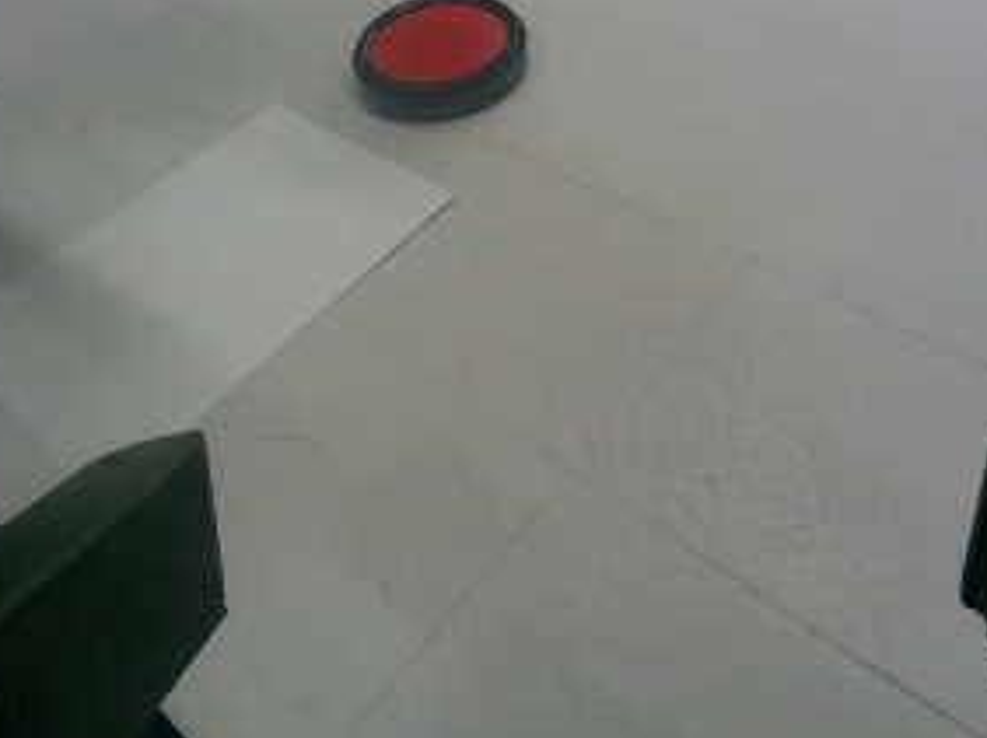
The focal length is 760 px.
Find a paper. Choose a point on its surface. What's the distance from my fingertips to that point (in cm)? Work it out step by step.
Where the fingertips would meet: at (580, 455), depth ≈ 11.2 cm
Paper: at (110, 344), depth ≈ 24.5 cm
Forward = object depth - fingertip depth = 24.5 - 11.2 = 13.3 cm
Right of the fingertips ≈ -14.1 cm
Down from the fingertips ≈ -2.8 cm
Straight-line distance = √(forward² + right² + down²) = √(13.3² + (-14.1)² + (-2.8)²) = 19.6 cm
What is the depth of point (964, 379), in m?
0.204
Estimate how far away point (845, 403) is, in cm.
20.4
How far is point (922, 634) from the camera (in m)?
0.170
